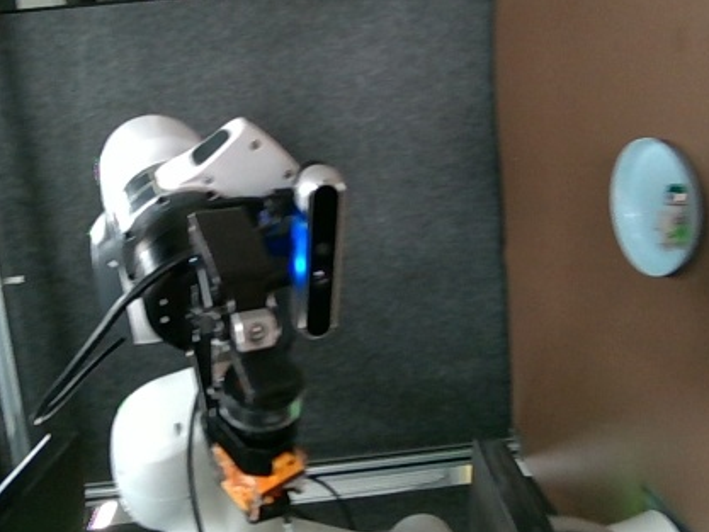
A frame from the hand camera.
Prompt: Please report the distance between the lens and point (677, 252). Report lengths in centimetres.
Response: 84.0 cm, roughly.

Prompt: How far back from the lens is point (317, 425)? Report lengths in centimetres.
Response: Somewhere near 162.6 cm.

Prompt: Tell me the distance between the camera and point (614, 349). Report lengths in centimetres.
Response: Roughly 107.4 cm.

